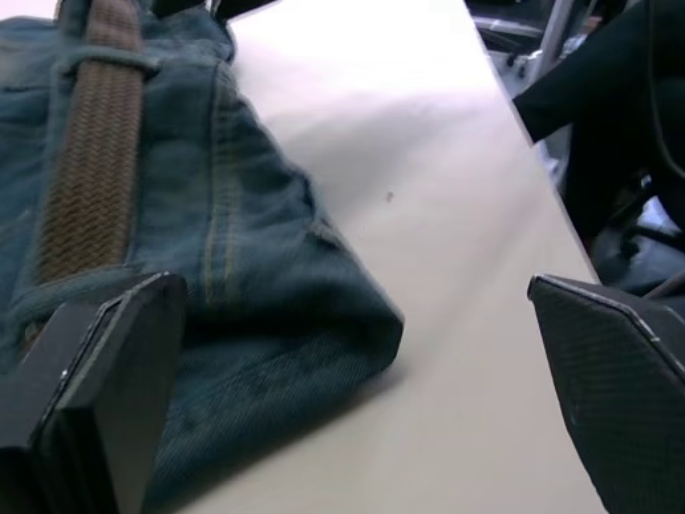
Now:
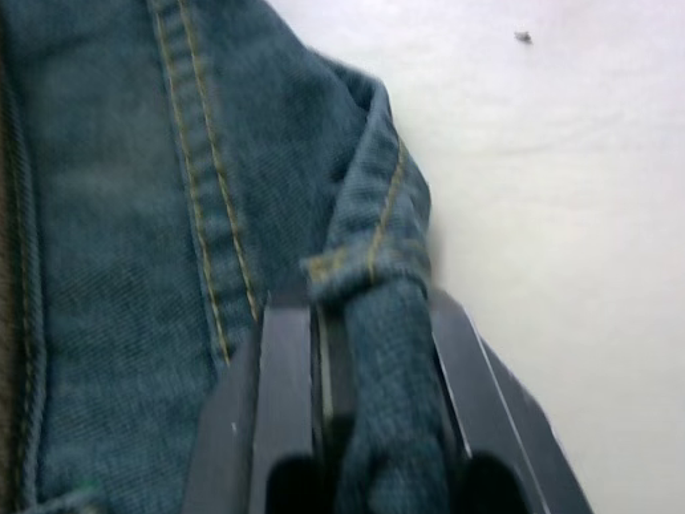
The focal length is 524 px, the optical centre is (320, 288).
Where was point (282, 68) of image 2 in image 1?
[258, 197]
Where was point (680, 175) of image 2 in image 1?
[439, 288]
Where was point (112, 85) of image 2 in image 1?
[170, 185]
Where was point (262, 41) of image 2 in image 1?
[252, 183]
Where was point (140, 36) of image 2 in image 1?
[191, 166]
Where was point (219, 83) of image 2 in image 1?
[225, 196]
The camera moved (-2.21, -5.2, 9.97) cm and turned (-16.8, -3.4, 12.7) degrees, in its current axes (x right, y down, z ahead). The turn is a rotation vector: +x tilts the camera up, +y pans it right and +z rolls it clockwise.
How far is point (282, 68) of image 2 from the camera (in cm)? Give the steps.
Same point in image 1: (258, 197)
Lens distortion: small
Without the rotation = (258, 197) rotated by (16.8, 3.4, -12.7) degrees = (247, 42)
Shift in x = 247 − 282 = -35 px
Pixels from centre = 247 − 320 = -73 px
Depth = (focal length × move right − pixels from centre × move ahead) ÷ shift = (524 × (-2.21) − (-73) × 9.97) ÷ (-35) = (-1158.04 − (-727.81)) ÷ (-35) = -430.23 ÷ (-35) = 12.3 cm
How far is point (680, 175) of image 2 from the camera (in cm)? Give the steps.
Same point in image 1: (439, 288)
Lens distortion: too large to triangulate
Depth ≈ 11.0 cm
